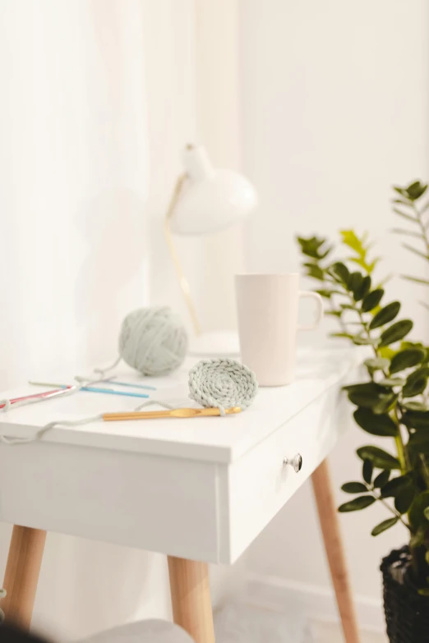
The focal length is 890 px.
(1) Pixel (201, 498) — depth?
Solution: Looking through the camera, pixel (201, 498) is about 0.851 m away.
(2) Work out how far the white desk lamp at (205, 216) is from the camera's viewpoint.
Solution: Along the camera's viewing axis, the white desk lamp at (205, 216) is 1.309 m out.
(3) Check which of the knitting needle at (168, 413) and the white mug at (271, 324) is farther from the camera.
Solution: Looking at the knitting needle at (168, 413) and the white mug at (271, 324), the one further back is the white mug.
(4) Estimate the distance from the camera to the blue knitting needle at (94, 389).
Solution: Seen from the camera, the blue knitting needle at (94, 389) lies at a depth of 1.049 m.
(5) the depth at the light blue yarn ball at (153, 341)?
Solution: The range from the camera to the light blue yarn ball at (153, 341) is 1.094 m.
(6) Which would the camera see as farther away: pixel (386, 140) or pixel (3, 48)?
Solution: Out of pixel (386, 140) and pixel (3, 48), the one further from the camera is pixel (386, 140).
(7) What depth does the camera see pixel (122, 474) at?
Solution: Pixel (122, 474) has a depth from the camera of 0.882 m.
